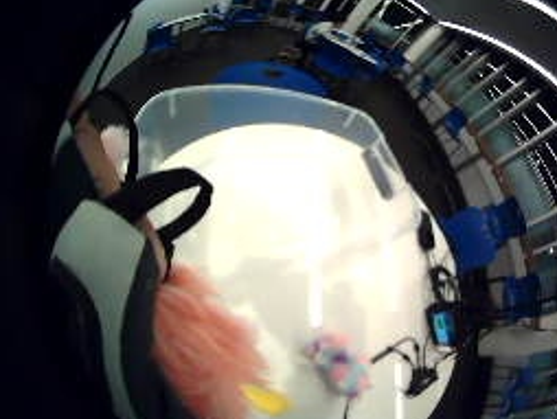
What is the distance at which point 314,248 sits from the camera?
348mm

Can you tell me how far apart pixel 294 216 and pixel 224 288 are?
0.630 ft

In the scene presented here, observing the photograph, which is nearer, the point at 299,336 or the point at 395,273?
the point at 299,336

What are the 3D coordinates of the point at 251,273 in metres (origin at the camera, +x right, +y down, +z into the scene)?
(-0.052, 0.109, 0.303)

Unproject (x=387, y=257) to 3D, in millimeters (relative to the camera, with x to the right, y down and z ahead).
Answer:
(275, 130, 396)

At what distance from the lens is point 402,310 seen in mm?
347

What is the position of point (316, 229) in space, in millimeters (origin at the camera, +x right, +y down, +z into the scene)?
(78, 41, 363)

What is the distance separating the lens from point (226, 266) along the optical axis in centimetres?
29.7

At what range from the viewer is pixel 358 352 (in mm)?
279

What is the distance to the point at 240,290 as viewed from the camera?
285 millimetres

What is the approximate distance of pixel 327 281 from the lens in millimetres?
330

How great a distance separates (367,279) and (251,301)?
0.26m

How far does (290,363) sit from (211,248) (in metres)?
0.24

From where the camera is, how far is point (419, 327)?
327mm

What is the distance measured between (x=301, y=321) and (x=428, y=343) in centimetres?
44.5

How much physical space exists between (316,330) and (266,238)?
7.86 inches

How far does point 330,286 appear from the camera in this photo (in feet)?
1.08

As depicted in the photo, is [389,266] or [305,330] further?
[389,266]

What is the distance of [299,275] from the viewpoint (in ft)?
1.05

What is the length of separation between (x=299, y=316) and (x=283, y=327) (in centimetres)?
3.5

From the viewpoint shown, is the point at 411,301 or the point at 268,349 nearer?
the point at 268,349
